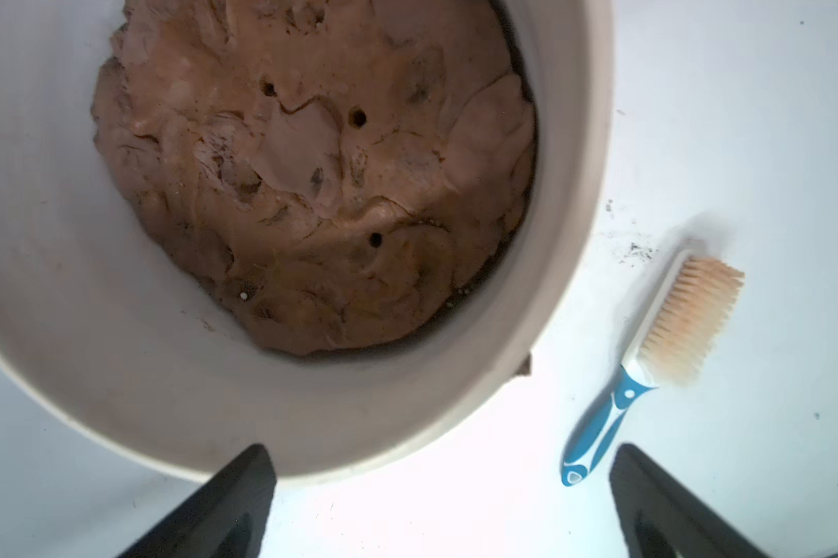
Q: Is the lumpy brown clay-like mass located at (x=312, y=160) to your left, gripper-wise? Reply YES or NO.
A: YES.
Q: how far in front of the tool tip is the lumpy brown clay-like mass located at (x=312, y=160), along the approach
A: 8.7 cm forward.
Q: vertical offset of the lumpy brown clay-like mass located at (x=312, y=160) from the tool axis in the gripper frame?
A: 5.8 cm up.
